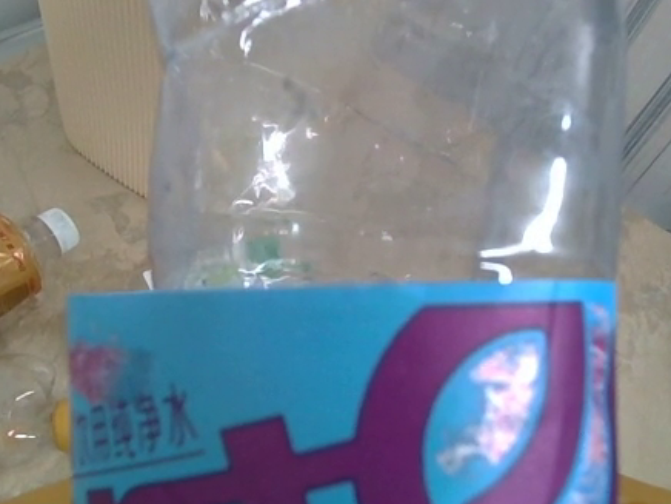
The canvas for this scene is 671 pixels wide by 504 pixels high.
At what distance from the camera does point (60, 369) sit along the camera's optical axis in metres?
0.375

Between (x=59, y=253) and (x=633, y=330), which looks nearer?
(x=59, y=253)

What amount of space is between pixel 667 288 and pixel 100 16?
540 mm

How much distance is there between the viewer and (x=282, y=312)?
2.02 inches

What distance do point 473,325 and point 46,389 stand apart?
37.2 cm

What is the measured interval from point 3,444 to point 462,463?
0.362 meters

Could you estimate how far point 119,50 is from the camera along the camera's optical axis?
14.61 inches

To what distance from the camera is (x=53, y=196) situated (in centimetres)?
46.1

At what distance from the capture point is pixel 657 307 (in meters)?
0.557

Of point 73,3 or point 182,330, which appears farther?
point 73,3

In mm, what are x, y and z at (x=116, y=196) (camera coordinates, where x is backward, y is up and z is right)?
(-477, 44, -176)

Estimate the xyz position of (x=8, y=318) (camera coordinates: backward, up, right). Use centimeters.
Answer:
(-38.9, -4.4, -21.5)

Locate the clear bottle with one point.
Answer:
[379, 114]

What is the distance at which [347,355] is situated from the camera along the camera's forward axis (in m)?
0.051

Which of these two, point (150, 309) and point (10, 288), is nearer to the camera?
point (150, 309)

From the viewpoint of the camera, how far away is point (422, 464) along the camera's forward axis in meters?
0.050

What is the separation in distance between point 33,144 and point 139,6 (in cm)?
21.0

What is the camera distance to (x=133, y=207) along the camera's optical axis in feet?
1.556
